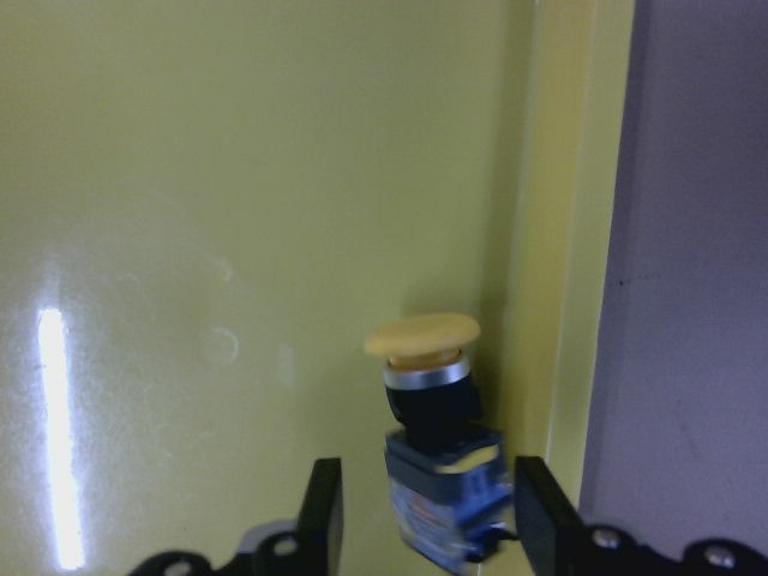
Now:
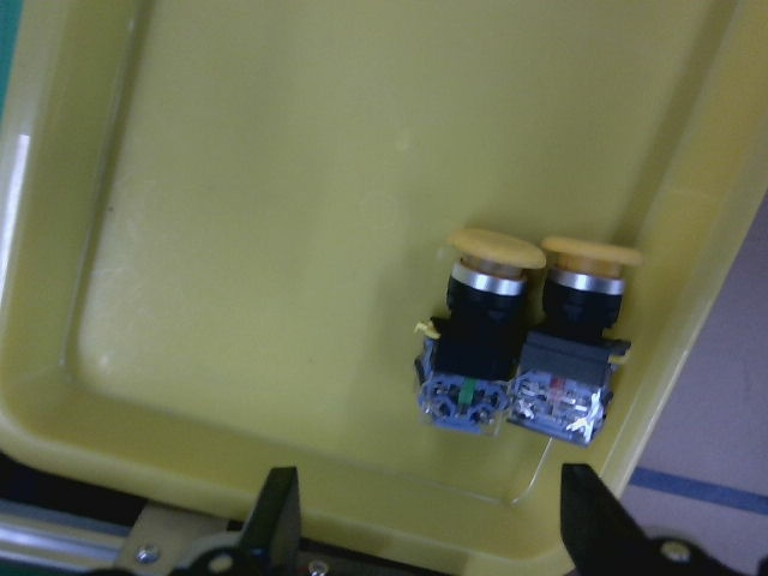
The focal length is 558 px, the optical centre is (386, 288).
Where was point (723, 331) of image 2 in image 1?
[634, 385]
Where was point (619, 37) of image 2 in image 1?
[407, 108]
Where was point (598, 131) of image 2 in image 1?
[415, 207]
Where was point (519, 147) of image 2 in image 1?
[336, 244]
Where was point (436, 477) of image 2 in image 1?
out of view
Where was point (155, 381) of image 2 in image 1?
out of view
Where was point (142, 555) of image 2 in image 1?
out of view
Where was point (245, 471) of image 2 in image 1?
out of view
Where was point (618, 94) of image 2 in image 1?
[424, 164]
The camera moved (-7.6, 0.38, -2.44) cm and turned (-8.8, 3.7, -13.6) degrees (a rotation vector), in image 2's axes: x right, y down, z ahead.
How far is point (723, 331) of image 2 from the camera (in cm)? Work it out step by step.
Same point in image 1: (634, 385)
Lens distortion: small
Without the rotation = (634, 385) rotated by (8.8, -3.7, 13.6) degrees = (569, 346)
Disparity in x = 569 - 723 = -154 px
Pixels from centre = 569 - 386 = 183 px
Depth = (focal length * move right - pixels from centre * move ahead) / disparity = (558 * (-7.6) - 183 * (-2.44)) / (-154) = (-4240.8 - (-446.52)) / (-154) = -3794.28 / (-154) = 24.6 cm
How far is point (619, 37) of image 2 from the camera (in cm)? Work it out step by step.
Same point in image 1: (407, 108)
Lens distortion: small
Without the rotation = (407, 108) rotated by (8.8, -3.7, 13.6) degrees = (426, 16)
Disparity in x = 426 - 619 = -193 px
Pixels from centre = 426 - 386 = 40 px
Depth = (focal length * move right - pixels from centre * move ahead) / disparity = (558 * (-7.6) - 40 * (-2.44)) / (-193) = (-4240.8 - (-97.6)) / (-193) = -4143.2 / (-193) = 21.5 cm
